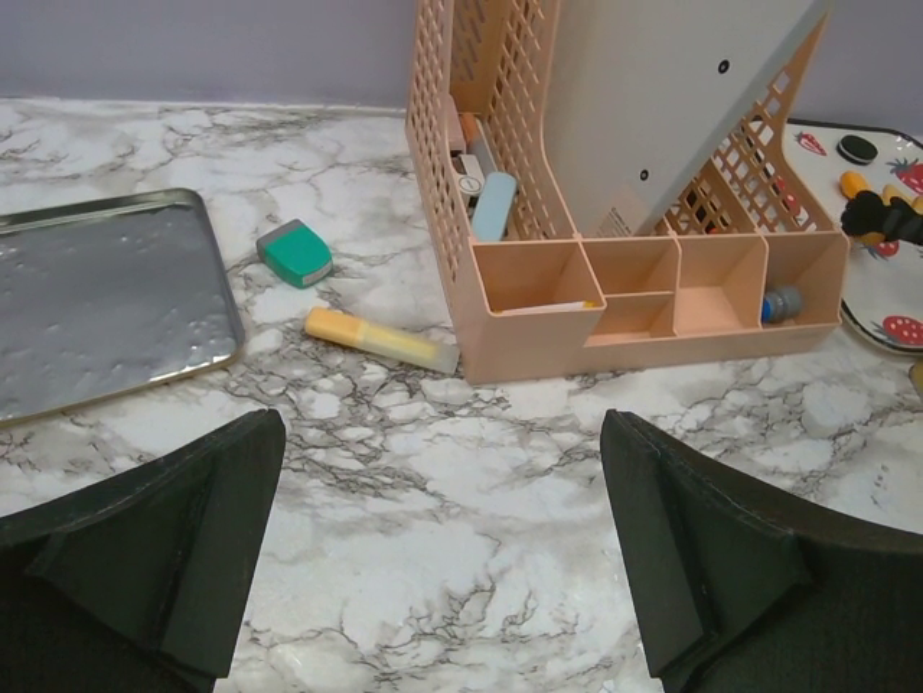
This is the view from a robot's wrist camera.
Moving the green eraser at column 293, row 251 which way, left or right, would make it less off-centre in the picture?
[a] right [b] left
[a]
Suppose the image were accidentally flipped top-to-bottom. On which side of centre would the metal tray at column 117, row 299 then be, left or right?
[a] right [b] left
[b]
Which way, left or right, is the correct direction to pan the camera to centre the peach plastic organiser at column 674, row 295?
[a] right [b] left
[a]
